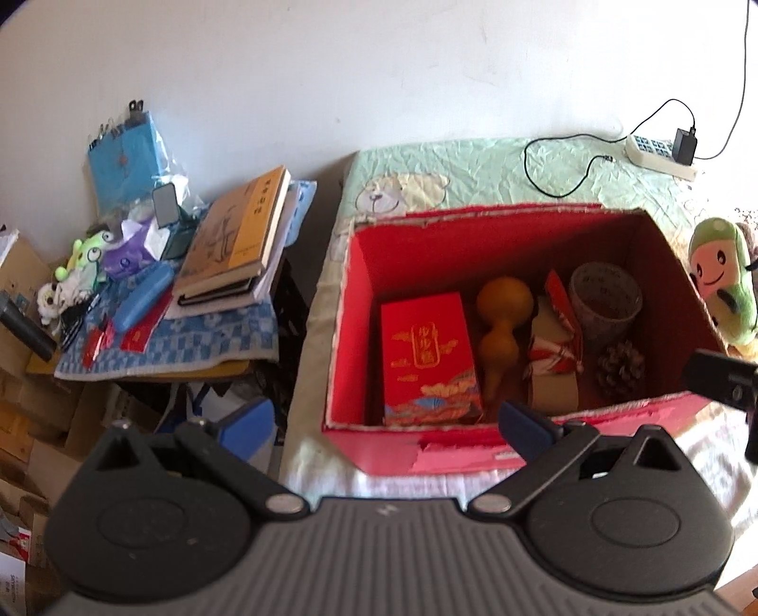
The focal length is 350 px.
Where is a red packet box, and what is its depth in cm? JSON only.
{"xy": [427, 351], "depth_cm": 31.4}
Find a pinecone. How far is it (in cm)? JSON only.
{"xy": [621, 365], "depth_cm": 27.5}
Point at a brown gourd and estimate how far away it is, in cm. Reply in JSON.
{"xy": [502, 327], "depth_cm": 32.2}
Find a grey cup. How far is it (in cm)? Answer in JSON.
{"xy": [607, 299], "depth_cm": 35.2}
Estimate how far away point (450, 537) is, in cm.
5.1
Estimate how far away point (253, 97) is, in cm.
56.3
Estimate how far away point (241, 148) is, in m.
0.654
